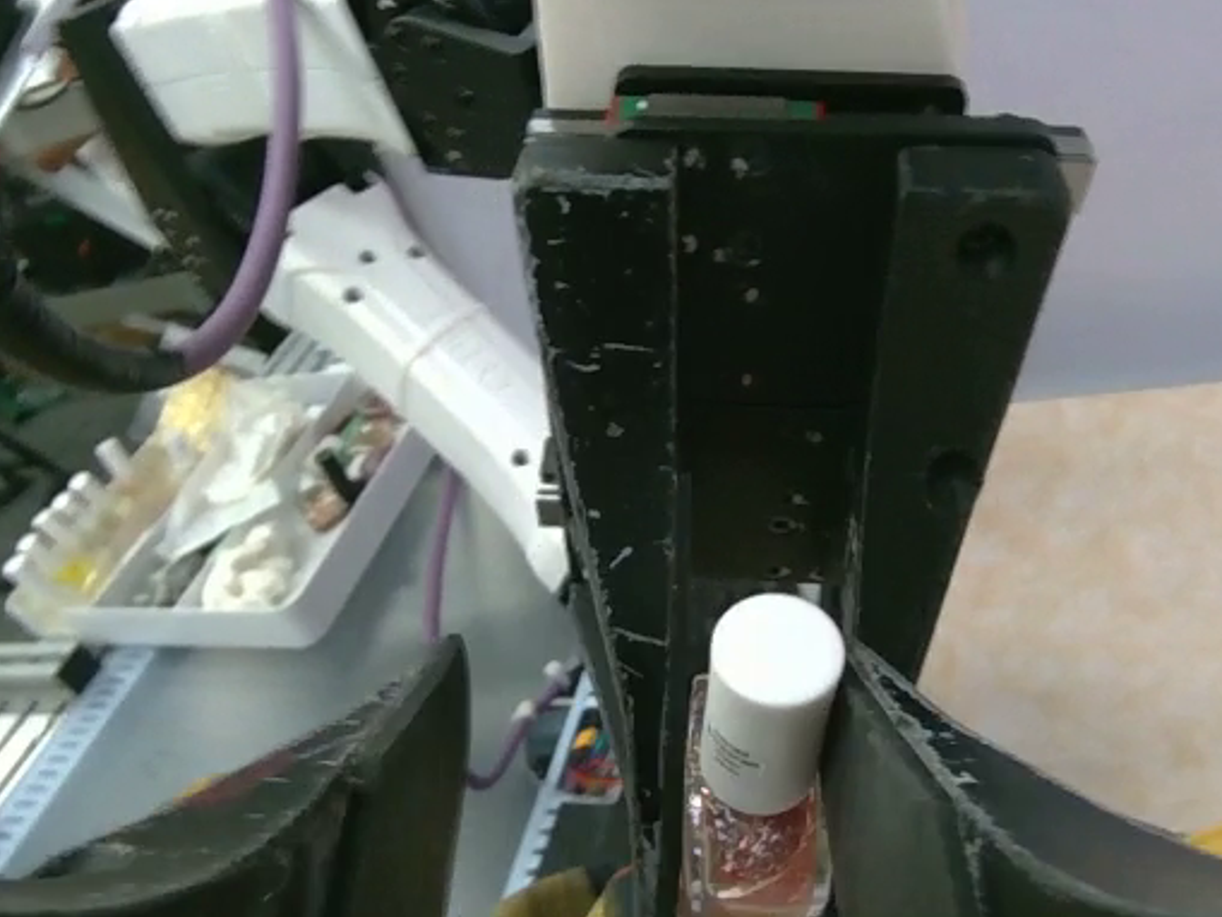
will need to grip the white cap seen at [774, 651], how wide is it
1.4 cm.

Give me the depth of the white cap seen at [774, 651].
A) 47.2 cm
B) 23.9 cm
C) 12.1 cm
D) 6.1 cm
C

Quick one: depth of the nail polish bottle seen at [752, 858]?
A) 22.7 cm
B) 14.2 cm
B

